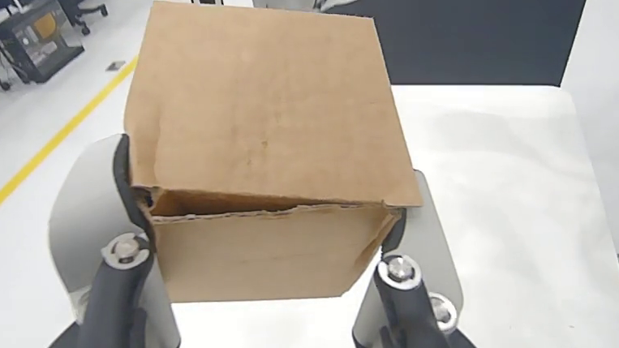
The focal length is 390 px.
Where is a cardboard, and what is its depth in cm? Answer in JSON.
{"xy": [273, 176], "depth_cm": 10.2}
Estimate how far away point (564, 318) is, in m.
0.360
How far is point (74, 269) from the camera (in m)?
0.088
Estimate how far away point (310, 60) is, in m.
0.126
